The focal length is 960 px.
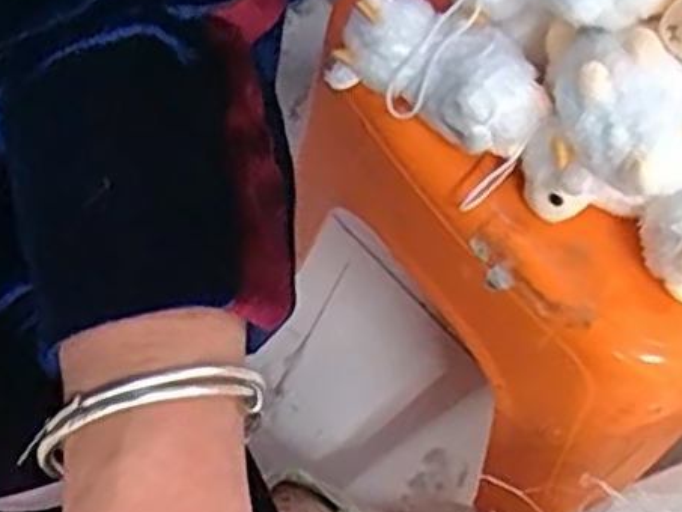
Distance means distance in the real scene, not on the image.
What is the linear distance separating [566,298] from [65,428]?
0.313m

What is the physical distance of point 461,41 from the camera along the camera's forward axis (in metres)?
0.506

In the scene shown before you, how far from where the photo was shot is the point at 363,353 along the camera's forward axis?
0.853 m

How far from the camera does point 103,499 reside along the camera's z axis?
0.259 metres

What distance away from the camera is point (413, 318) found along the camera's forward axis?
2.813ft

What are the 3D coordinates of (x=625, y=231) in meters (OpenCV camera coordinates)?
(0.160, -0.014, 0.540)

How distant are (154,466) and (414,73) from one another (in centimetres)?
31.6

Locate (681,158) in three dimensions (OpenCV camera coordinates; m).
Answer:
(0.160, -0.046, 0.453)

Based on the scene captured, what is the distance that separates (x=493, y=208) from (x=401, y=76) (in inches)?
3.51

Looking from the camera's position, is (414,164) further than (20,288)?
Yes

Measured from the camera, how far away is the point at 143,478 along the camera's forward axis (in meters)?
0.258

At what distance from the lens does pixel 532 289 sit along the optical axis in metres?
0.525

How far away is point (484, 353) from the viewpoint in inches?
24.06

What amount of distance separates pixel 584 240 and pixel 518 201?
0.043m

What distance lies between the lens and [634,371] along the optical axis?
0.512 meters

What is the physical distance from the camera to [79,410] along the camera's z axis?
0.888ft

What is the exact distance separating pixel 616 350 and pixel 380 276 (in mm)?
378

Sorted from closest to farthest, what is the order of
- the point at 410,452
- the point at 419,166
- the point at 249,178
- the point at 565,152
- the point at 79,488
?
the point at 79,488 < the point at 249,178 < the point at 565,152 < the point at 419,166 < the point at 410,452

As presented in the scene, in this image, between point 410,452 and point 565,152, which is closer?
point 565,152

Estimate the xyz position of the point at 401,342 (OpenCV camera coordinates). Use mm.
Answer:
(54, 77, 853)

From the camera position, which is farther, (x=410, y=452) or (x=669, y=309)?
(x=410, y=452)

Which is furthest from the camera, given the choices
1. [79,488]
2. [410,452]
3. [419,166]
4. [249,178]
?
[410,452]

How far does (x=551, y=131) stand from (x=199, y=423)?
28.5cm
